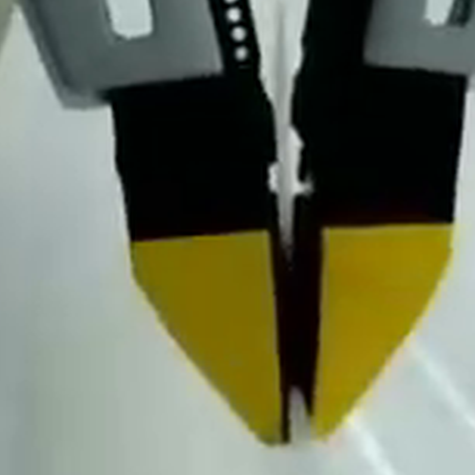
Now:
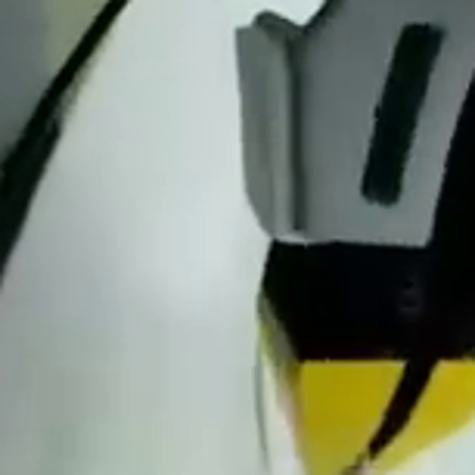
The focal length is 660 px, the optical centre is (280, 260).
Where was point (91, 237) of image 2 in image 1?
[23, 217]
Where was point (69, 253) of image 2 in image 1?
[3, 236]
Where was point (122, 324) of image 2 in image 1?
[70, 294]
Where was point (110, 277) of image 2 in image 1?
[49, 251]
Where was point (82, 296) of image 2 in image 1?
[22, 274]
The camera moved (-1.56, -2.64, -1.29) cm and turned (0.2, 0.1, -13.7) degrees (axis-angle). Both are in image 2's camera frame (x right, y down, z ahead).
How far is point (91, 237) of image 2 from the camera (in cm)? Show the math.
In image 1: (23, 217)
Lens distortion: too large to triangulate
Depth by eye ≈ 22.6 cm
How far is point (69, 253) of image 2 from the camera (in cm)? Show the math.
In image 1: (3, 236)
Lens distortion: too large to triangulate
Depth by eye ≈ 21.8 cm
